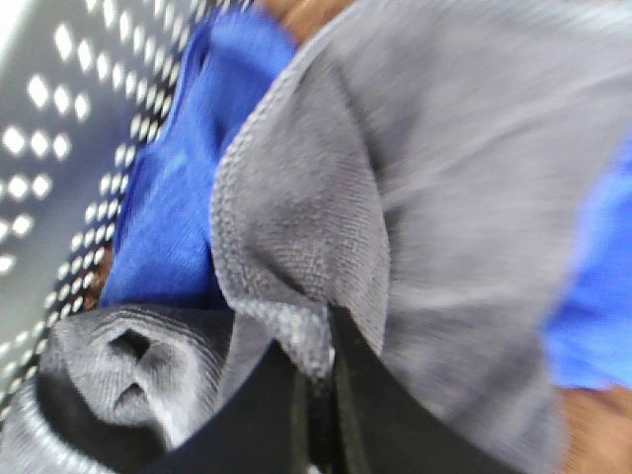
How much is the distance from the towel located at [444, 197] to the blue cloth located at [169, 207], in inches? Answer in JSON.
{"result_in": 4.0}
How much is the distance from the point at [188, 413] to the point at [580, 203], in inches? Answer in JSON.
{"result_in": 6.1}
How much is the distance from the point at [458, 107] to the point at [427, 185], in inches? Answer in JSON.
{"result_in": 1.2}
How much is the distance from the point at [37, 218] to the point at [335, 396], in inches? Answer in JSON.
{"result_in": 3.6}
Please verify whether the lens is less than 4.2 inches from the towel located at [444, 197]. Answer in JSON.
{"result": false}
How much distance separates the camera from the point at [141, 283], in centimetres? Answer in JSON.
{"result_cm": 17.3}
